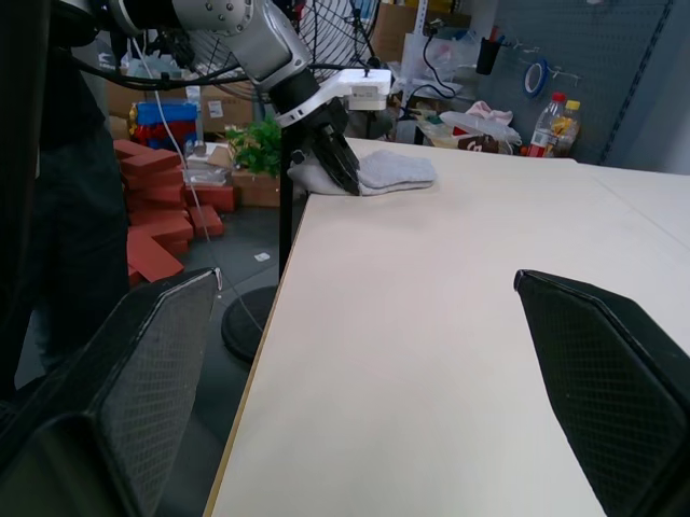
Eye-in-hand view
Q: Please give distance of the spot at <167, 26> from the spot at <233, 47>. Give it in mm. Roughly is fine.
A: Measured in 3D, the distance from the spot at <167, 26> to the spot at <233, 47> is 56 millimetres.
Q: Find the distance between the spot at <162, 24> and the camera. Give it in mm. Roughly is fine.
A: The range from the camera to the spot at <162, 24> is 358 millimetres.
Q: what is distance of the spot at <348, 181> to the camera
Give it in mm. Roughly is fine.
A: Measured from the camera, the spot at <348, 181> is 450 millimetres away.
Q: Which has more distance from the camera: the spot at <167, 26> or the spot at <394, 181>?
A: As for the spot at <394, 181> and the spot at <167, 26>, the farther away is the spot at <394, 181>.
Q: distance camera the spot at <305, 166>
Give it in mm. Roughly is fine.
A: The depth of the spot at <305, 166> is 445 millimetres.
Q: how far away is the spot at <288, 354> from the camera in this shot
Give it in mm. Roughly is fine.
A: From the lens, the spot at <288, 354> is about 253 millimetres away.
Q: depth of the spot at <233, 47>
Give it in mm. Roughly is fine.
A: The range from the camera to the spot at <233, 47> is 376 millimetres.
